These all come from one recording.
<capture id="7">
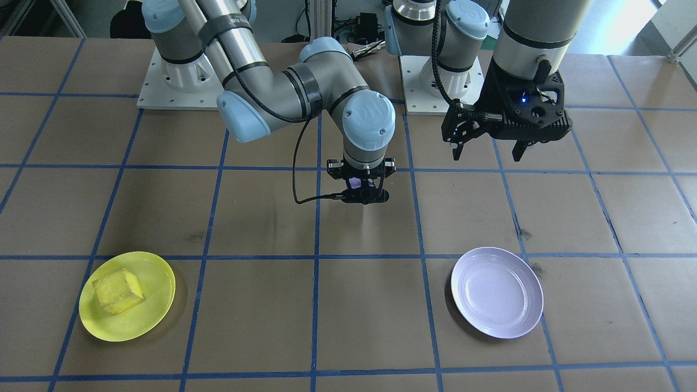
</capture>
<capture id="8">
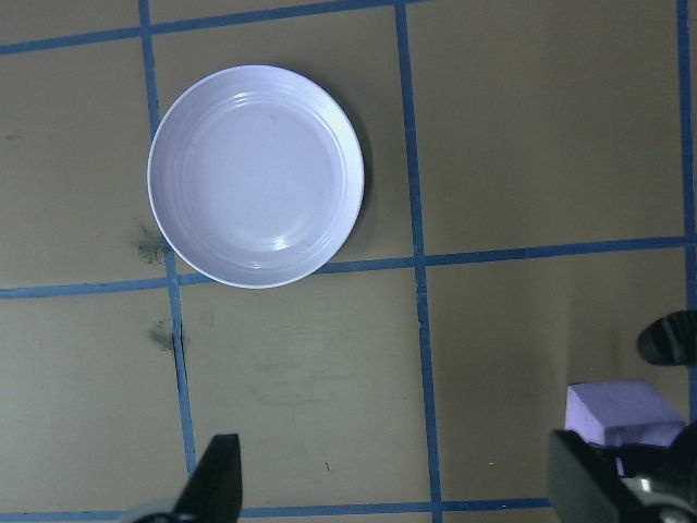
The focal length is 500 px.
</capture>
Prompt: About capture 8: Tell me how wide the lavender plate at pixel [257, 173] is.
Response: roughly 7.8 inches

